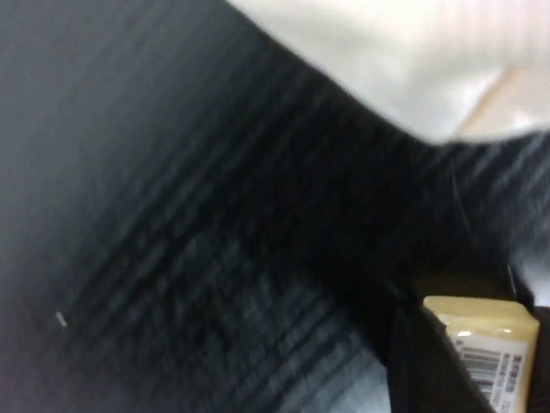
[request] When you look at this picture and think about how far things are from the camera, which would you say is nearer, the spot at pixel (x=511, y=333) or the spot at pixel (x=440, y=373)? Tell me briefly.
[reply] Should be the spot at pixel (x=440, y=373).
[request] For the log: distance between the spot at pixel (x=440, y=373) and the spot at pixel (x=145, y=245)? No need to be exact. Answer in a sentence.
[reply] It comes to 71 millimeters.
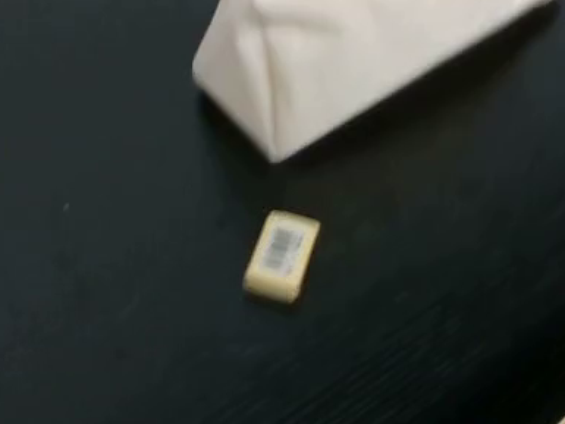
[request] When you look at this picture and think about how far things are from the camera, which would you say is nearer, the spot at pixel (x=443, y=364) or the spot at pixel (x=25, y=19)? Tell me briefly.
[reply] Should be the spot at pixel (x=443, y=364).
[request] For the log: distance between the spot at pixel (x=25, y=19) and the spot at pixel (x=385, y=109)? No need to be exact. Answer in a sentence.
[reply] It comes to 200 millimeters.
